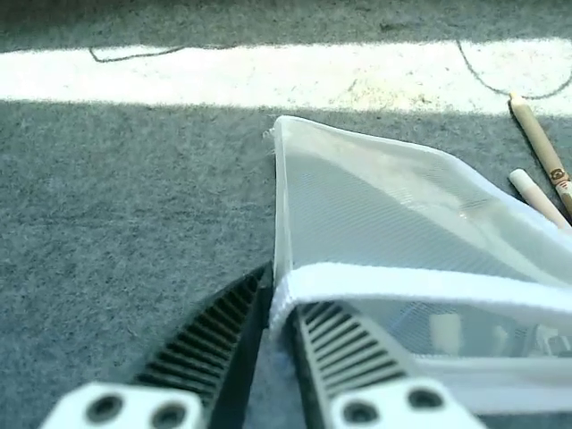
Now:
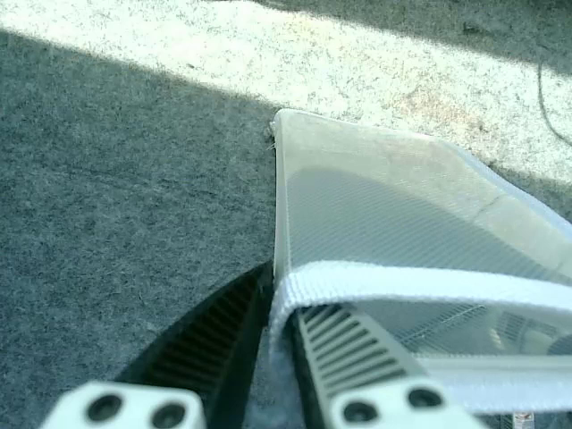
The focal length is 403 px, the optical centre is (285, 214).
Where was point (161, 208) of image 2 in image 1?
[138, 237]
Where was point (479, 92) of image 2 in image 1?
[411, 72]
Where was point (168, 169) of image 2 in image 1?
[141, 199]
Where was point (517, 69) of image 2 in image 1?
[439, 47]
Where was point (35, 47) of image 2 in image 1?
[8, 124]
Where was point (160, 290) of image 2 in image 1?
[148, 317]
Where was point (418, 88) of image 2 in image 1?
[356, 81]
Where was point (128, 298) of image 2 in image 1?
[116, 333]
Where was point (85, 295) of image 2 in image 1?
[71, 341]
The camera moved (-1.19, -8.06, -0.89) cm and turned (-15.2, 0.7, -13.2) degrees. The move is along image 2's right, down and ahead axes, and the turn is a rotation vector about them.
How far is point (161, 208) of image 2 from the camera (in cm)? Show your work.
In image 1: (138, 237)
Lens distortion: small
Corrected for the turn = (138, 237) rotated by (15.2, -0.7, 13.2) degrees = (139, 93)
Parallax in y = 93 - 208 = -115 px
Pixels from centre = 93 - 214 = -121 px
Depth = (focal length · move down - pixels from centre · move ahead) / parallax = (403 · (-8.06) - (-121) · (-0.89)) / (-115) = (-3248.18 - 107.69) / (-115) = -3355.87 / (-115) = 29.2 cm
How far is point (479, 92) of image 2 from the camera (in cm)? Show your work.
In image 1: (411, 72)
Lens distortion: small
Corrected for the turn = (411, 72) rotated by (15.2, -0.7, 13.2) degrees = (468, -23)
Parallax in y = -23 - 92 = -115 px
Pixels from centre = -23 - 214 = -237 px
Depth = (focal length · move down - pixels from centre · move ahead) / parallax = (403 · (-8.06) - (-237) · (-0.89)) / (-115) = (-3248.18 - 210.93) / (-115) = -3459.11 / (-115) = 30.1 cm
